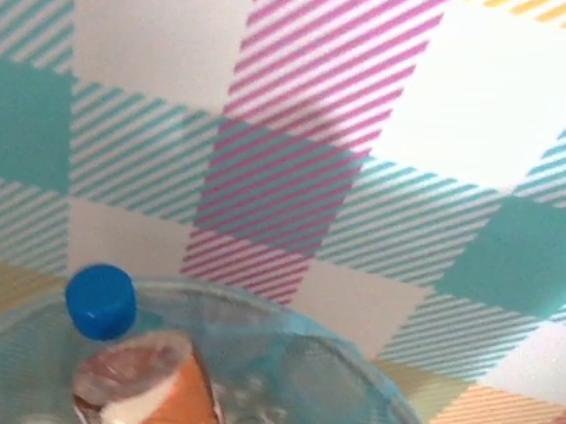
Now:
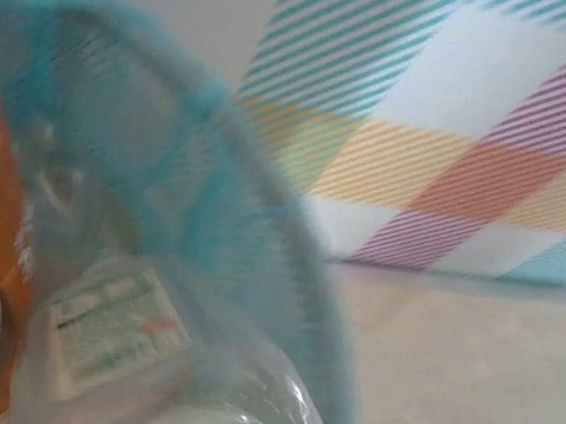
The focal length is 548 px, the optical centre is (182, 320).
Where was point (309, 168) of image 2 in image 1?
[426, 411]
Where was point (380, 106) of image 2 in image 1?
[487, 376]
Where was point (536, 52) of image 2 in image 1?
out of view
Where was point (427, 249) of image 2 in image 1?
out of view
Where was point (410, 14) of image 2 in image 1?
[509, 324]
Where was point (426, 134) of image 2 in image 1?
[524, 398]
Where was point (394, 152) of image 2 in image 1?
[497, 408]
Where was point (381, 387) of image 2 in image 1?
out of view
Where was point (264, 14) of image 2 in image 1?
[404, 315]
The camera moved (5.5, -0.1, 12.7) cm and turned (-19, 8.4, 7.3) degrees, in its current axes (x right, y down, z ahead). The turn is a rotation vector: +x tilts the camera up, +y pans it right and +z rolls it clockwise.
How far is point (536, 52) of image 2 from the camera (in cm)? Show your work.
Match in image 1: out of view, so can't triangulate
Depth ≈ 30.0 cm
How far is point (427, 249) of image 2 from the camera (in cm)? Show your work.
Match in image 1: out of view, so can't triangulate
Depth ≈ 51.1 cm
